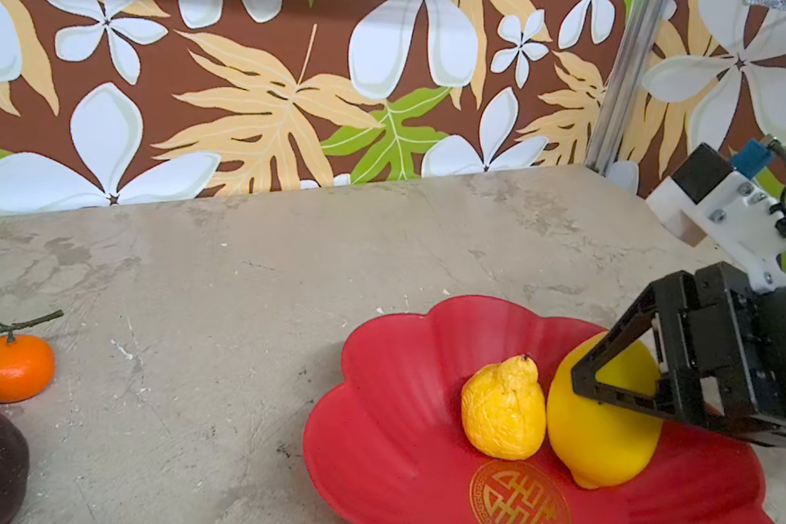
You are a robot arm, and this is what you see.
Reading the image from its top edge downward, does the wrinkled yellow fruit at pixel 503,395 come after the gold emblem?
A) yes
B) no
B) no
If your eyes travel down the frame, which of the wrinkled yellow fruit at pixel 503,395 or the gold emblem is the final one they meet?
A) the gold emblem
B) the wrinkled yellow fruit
A) the gold emblem
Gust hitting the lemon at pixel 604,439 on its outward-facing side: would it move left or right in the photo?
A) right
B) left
B) left
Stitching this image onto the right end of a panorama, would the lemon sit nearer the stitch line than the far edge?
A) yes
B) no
B) no
